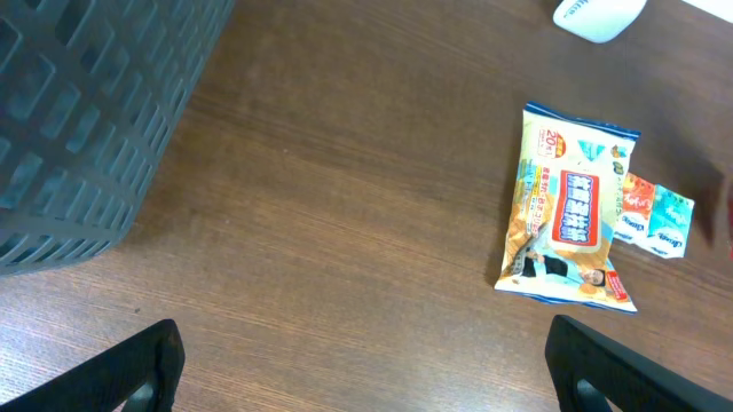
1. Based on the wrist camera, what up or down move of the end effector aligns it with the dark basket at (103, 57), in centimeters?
Up 5.8 cm.
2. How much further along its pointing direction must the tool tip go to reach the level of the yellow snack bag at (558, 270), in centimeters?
24.3 cm.
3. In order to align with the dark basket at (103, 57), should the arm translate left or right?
Left.
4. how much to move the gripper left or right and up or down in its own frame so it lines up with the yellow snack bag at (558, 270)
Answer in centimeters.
Right 19.7 cm, down 15.5 cm.
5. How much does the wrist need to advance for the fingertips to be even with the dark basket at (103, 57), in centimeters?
12.9 cm.
